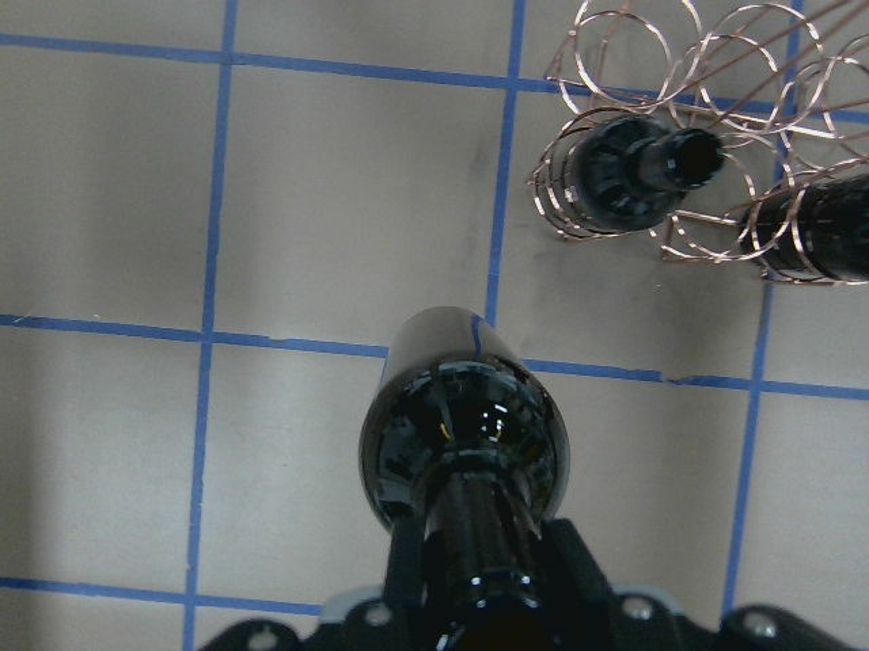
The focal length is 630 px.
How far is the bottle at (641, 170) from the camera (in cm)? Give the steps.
Physical span ≈ 6.6 cm
Opposite edges: (602, 125), (674, 208)
Apparent span = sqrt((674 - 602)^2 + (208 - 125)^2) = 110 px
Distance = focal length * physical span / apparent span = 630 * 6.6 / 110 = 37.8 cm
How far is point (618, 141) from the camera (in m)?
0.365
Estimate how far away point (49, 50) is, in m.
0.527
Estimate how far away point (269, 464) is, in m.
0.554
